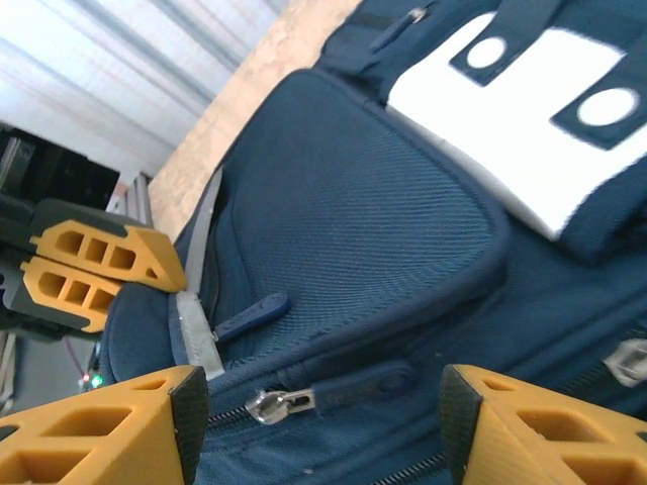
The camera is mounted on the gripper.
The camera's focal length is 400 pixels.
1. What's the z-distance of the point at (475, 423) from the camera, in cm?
approx. 7.4 cm
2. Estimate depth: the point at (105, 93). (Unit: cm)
approx. 60.9 cm
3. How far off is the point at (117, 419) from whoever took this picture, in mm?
approx. 72 mm
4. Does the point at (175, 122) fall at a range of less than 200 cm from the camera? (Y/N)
Y
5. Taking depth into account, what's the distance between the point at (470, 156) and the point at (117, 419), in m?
approx. 0.140 m
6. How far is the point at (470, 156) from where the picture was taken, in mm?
approx. 152 mm
